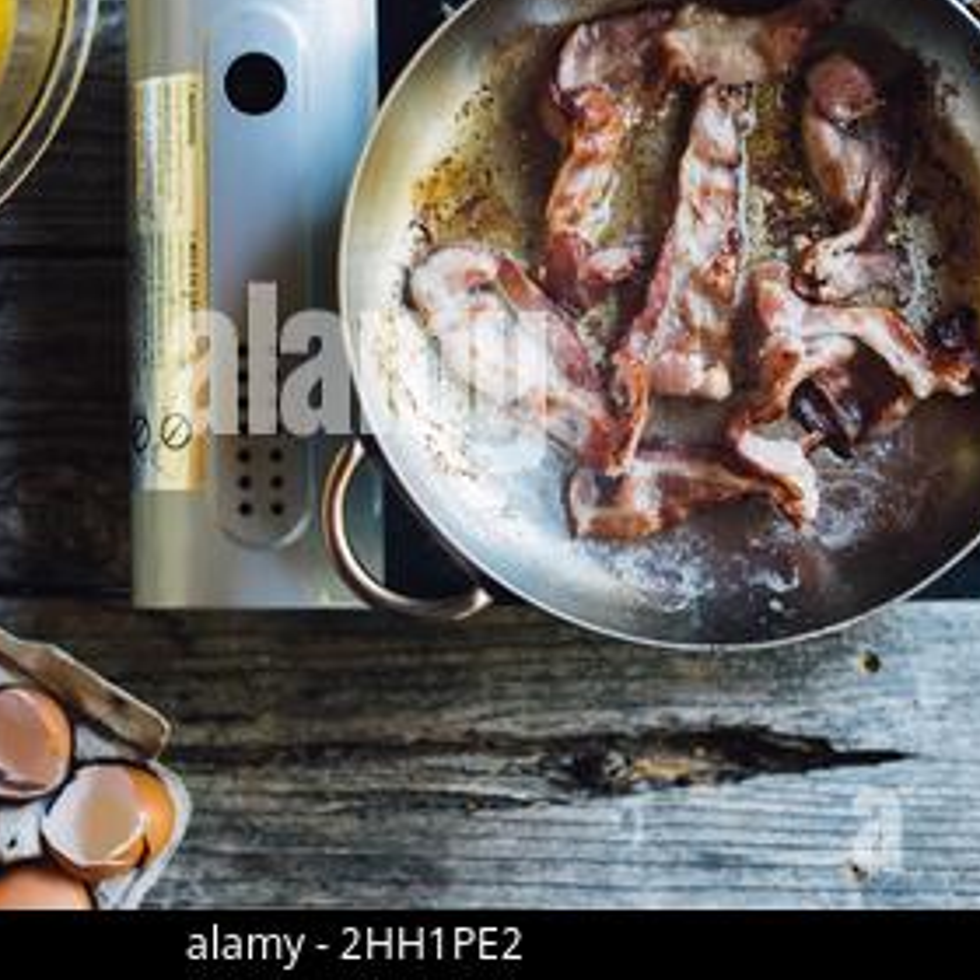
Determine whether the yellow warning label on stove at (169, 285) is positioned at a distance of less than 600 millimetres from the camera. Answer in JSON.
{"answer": false}
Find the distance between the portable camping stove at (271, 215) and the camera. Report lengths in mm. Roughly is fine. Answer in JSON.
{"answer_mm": 1102}
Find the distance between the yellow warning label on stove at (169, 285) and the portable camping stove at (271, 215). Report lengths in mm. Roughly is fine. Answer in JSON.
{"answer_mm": 50}
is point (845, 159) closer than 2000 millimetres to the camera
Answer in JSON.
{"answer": true}
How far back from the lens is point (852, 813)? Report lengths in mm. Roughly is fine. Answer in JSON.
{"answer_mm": 1159}
